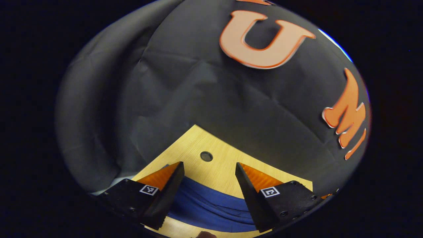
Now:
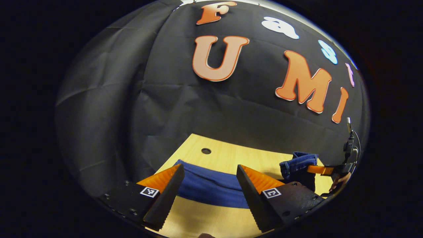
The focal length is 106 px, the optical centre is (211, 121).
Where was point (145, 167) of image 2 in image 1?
[134, 153]
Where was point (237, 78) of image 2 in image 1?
[284, 74]
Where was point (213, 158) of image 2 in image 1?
[213, 169]
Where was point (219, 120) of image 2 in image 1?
[236, 121]
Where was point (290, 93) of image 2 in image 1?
[335, 119]
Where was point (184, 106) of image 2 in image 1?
[192, 90]
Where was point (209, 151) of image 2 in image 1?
[210, 157]
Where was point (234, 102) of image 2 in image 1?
[267, 105]
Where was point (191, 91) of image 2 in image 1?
[209, 71]
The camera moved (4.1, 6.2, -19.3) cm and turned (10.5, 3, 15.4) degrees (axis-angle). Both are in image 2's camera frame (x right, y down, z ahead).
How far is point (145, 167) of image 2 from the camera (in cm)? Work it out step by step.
In image 1: (134, 153)
Lens distortion: too large to triangulate
Estimated depth ≈ 72.4 cm
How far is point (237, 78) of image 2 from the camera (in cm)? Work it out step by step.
In image 1: (284, 74)
Lens distortion: too large to triangulate
Estimated depth ≈ 48.0 cm
